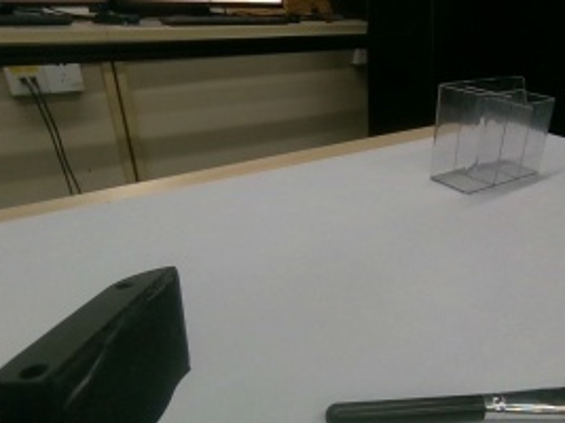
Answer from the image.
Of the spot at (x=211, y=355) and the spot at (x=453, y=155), the spot at (x=453, y=155) is higher.
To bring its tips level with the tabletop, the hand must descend 0.115 m.
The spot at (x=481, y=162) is 0.032 m above the tabletop.
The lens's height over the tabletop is 0.177 m.
